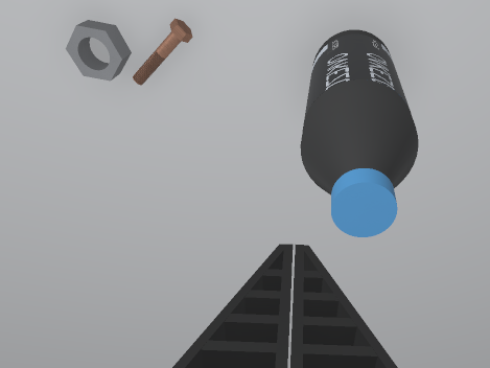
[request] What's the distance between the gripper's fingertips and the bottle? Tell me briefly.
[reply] Something like 0.111 m.
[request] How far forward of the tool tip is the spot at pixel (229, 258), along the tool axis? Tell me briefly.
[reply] 0.269 m in the pointing direction.
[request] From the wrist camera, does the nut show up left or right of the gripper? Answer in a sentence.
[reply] Pretty sure it's left.
